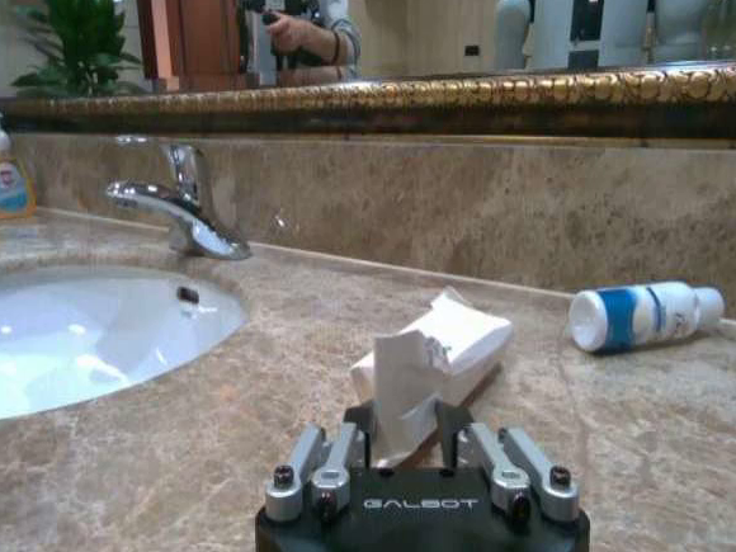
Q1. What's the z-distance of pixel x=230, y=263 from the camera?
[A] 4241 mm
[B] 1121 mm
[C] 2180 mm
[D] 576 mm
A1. [D]

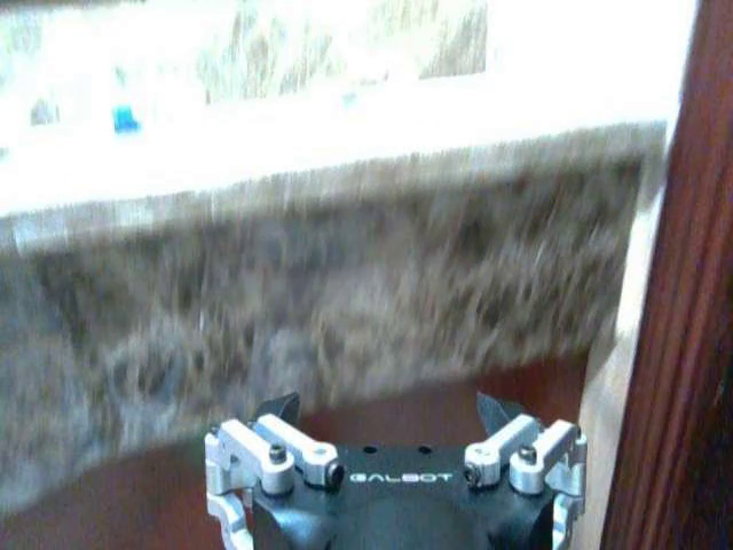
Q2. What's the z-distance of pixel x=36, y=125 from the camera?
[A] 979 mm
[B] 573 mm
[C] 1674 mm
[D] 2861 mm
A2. [B]

